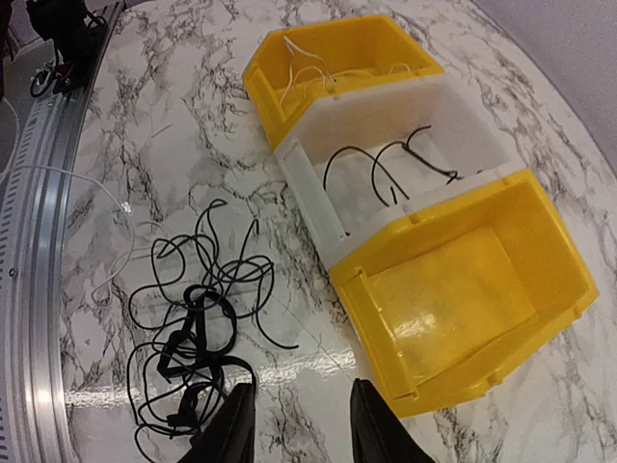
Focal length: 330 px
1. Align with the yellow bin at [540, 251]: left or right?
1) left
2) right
2
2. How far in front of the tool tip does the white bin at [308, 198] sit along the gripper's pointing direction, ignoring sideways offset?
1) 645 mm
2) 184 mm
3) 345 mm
2
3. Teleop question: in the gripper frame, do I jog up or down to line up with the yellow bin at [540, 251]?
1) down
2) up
1
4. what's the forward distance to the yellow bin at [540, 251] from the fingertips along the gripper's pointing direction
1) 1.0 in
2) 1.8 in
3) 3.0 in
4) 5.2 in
4
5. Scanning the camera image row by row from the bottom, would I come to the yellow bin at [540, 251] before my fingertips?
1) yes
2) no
2
